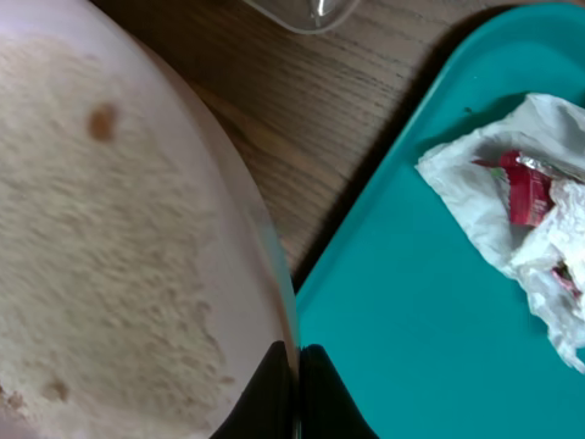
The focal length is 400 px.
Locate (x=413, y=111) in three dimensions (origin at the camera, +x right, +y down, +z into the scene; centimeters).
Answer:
(5.7, -5.0, 18.4)

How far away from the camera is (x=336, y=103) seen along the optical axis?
200mm

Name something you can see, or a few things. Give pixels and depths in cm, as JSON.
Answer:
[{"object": "dirty plate", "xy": [66, 244], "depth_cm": 11.0}]

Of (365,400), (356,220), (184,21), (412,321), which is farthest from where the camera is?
(365,400)

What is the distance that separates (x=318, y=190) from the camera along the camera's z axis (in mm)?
216

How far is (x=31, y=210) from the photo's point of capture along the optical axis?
0.110 m

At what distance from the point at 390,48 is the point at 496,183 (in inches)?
3.46

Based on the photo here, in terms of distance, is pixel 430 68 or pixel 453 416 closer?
pixel 430 68

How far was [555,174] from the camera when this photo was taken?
0.543ft

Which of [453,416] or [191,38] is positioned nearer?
[191,38]

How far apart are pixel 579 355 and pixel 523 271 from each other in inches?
3.91

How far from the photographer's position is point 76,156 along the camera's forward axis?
0.105 meters

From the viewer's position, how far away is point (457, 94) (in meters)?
0.195

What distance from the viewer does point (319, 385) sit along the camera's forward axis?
0.230 feet

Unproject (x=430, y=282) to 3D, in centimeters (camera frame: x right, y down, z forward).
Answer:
(8.2, 3.7, 23.4)

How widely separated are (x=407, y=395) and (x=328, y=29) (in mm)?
232

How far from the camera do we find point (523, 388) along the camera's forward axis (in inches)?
10.43

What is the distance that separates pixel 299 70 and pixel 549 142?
0.403 feet
